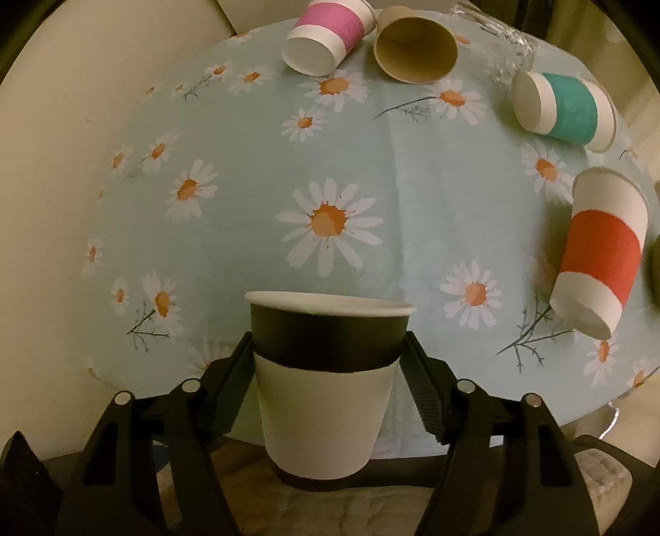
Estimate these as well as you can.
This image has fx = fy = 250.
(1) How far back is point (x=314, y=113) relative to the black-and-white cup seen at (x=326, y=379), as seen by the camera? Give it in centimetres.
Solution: About 9.9 centimeters
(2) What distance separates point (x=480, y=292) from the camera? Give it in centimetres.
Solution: About 13.2 centimeters
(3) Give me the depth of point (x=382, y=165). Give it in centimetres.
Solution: About 15.8 centimeters
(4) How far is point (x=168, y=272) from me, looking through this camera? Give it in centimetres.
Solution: About 18.0 centimeters
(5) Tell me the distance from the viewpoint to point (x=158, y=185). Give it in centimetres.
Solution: About 20.3 centimeters
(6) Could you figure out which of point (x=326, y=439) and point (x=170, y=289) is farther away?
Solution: Point (x=170, y=289)
